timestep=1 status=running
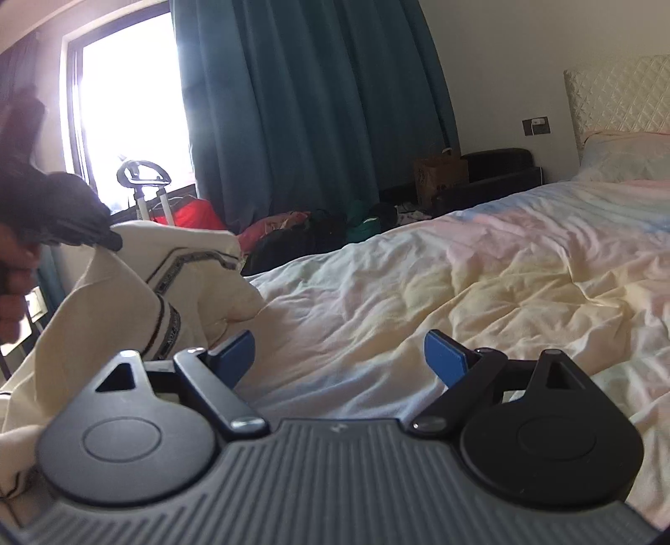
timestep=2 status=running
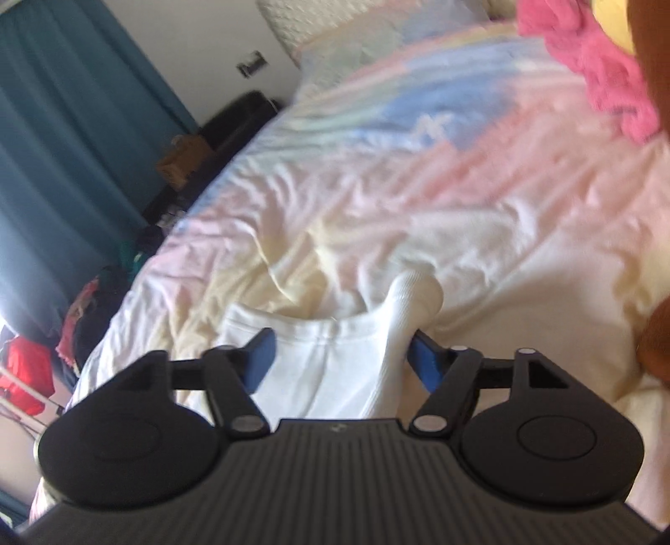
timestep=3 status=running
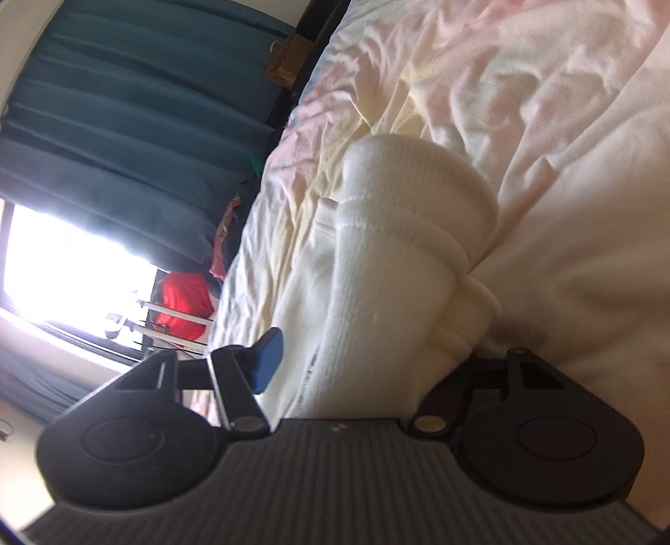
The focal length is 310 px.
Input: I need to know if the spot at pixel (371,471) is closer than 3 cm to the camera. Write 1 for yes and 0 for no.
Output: 0
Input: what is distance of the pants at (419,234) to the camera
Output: 7.3 cm
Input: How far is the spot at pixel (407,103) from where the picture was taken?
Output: 25.2 cm
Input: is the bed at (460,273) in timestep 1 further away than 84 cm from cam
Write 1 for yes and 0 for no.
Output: 0
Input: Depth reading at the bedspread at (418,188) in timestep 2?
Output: 30.9 cm
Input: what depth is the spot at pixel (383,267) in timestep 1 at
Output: 52.8 cm
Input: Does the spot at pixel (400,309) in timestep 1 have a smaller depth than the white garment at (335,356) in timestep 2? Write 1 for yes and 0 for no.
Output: 0
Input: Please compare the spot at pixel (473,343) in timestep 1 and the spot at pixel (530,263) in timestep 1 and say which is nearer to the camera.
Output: The spot at pixel (473,343) in timestep 1
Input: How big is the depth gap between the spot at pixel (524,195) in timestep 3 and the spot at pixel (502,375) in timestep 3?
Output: 4.5 cm
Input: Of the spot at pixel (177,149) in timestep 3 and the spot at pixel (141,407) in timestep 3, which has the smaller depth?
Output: The spot at pixel (141,407) in timestep 3
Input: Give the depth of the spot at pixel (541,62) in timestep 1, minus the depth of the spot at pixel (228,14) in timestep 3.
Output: -31.5 cm
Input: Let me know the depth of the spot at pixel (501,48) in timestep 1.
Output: 118.9 cm
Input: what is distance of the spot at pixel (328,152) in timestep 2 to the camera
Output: 50.0 cm
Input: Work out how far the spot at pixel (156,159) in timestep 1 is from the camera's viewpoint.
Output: 151.0 cm
